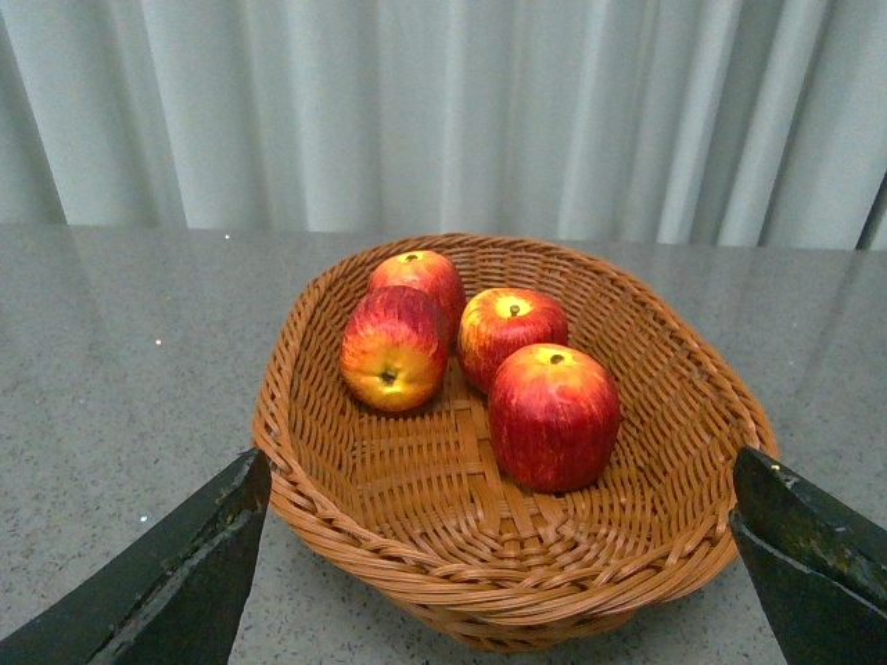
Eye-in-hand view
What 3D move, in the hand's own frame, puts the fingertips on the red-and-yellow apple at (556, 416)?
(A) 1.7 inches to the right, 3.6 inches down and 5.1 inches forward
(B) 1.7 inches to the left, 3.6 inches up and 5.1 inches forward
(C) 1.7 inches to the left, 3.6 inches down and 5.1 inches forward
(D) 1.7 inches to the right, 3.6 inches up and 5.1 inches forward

(A) 1.7 inches to the right, 3.6 inches down and 5.1 inches forward

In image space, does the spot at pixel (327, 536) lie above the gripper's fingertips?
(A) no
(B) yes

(A) no

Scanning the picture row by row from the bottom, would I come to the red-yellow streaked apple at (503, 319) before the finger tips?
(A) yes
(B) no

(B) no

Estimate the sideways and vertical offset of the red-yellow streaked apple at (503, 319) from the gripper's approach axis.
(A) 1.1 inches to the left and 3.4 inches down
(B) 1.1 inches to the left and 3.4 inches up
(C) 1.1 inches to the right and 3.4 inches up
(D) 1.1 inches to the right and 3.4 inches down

(D) 1.1 inches to the right and 3.4 inches down

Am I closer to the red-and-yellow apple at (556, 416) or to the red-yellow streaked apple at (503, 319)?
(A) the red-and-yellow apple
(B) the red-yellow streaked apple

(A) the red-and-yellow apple

